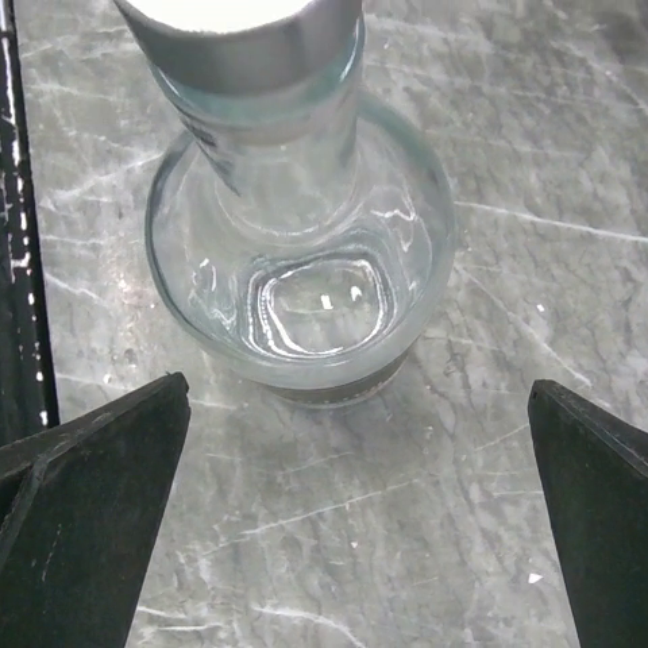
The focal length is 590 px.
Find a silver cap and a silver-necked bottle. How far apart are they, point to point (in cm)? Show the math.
Silver cap: at (254, 60), depth ~ 7.1 cm
Silver-necked bottle: at (265, 162), depth ~ 9.3 cm
Offset in the image plane ~ 0.7 cm
Depth offset = 9.3 - 7.1 = 2.2 cm
Distance = sqrt(offset in the image plane**2 + depth offset**2) = sqrt(0.7**2 + 2.2**2) = 2.3 cm
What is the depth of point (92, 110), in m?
0.322
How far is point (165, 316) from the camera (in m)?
0.300
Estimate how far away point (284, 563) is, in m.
0.279
